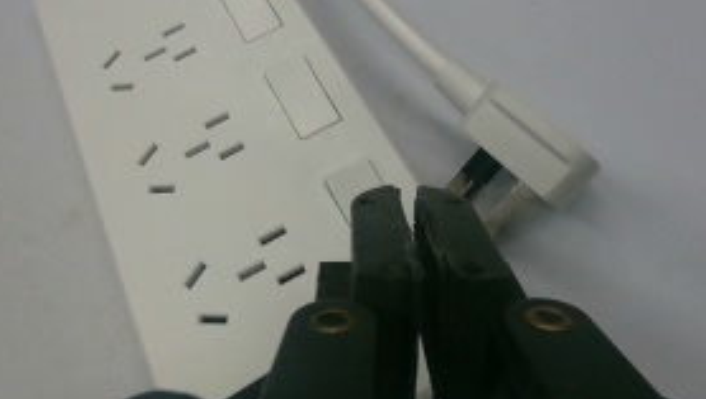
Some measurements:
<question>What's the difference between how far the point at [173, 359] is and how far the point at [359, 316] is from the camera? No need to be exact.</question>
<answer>7 cm, approximately.</answer>
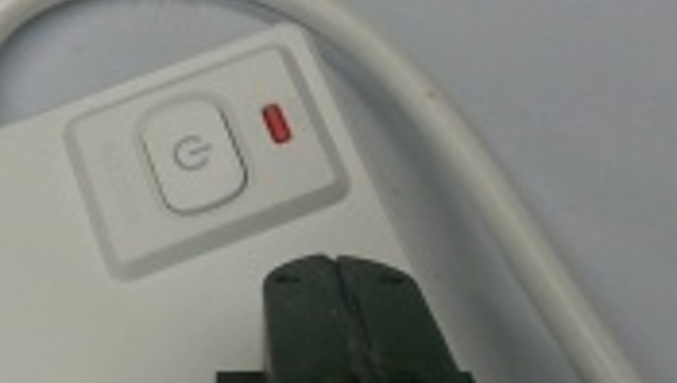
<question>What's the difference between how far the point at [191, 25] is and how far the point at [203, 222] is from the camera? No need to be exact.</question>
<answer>4 cm, approximately.</answer>
